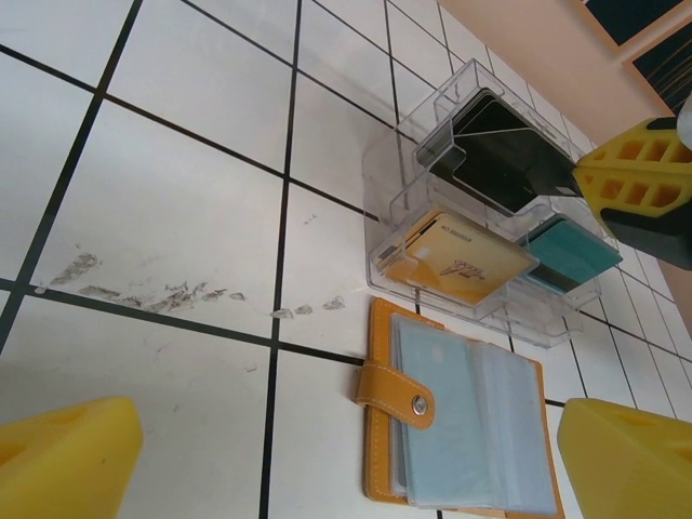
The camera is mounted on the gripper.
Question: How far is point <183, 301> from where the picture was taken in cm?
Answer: 17.9

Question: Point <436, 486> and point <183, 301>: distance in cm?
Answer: 14.7

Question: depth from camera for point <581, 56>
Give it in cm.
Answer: 64.7

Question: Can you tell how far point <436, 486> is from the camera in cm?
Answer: 20.6

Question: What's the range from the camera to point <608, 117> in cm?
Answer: 74.5

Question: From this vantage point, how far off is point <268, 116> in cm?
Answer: 25.9

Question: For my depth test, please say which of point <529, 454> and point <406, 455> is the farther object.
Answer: point <529, 454>

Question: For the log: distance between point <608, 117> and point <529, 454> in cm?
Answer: 70.3

